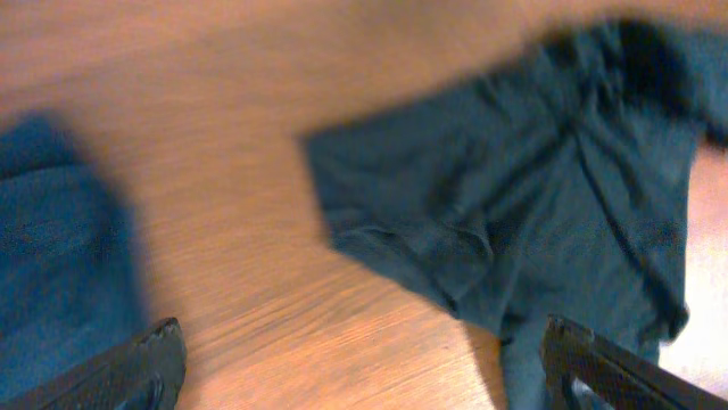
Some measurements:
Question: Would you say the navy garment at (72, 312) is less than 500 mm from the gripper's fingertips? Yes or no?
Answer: Yes

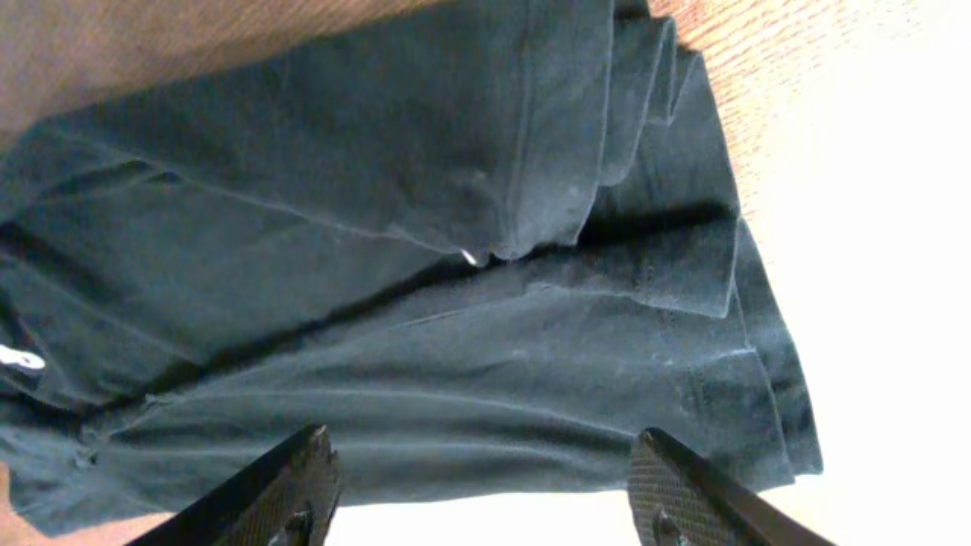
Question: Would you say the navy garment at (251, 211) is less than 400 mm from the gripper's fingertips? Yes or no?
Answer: Yes

